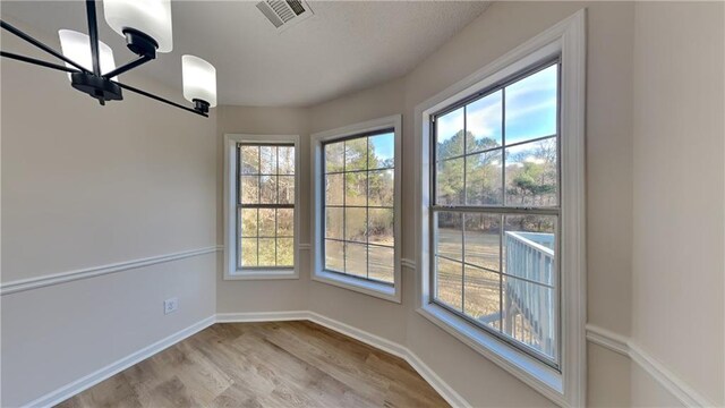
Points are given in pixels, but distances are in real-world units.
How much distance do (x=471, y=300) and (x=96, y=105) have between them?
2.85 metres

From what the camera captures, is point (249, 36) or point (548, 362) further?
point (249, 36)

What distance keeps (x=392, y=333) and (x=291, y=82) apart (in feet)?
7.59

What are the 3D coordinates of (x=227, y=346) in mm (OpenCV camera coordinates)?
(-1184, 1243, 2246)

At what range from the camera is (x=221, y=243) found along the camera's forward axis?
271cm

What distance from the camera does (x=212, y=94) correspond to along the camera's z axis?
1.25 m

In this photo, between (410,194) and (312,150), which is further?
(312,150)

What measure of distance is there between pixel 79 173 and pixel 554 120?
2.83 m

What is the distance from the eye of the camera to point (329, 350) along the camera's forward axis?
7.18 ft

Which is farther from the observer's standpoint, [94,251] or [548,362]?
[94,251]

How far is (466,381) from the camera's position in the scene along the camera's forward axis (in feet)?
5.03

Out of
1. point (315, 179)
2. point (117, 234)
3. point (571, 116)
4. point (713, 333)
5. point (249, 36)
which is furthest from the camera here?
point (315, 179)

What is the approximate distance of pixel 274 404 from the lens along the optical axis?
1.62 m

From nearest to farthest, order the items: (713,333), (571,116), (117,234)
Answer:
1. (713,333)
2. (571,116)
3. (117,234)

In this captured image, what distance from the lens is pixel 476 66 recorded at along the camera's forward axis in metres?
1.47

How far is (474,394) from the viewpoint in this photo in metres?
1.48

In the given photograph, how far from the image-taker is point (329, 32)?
1544mm

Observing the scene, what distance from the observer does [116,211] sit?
192 centimetres

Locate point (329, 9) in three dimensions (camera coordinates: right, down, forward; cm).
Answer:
(-18, -103, 136)

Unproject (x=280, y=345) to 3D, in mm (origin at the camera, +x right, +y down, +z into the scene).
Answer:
(-725, 1244, 2266)

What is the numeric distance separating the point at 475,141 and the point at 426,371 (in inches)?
64.3

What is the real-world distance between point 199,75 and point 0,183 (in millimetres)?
1318

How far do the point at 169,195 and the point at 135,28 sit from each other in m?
1.95
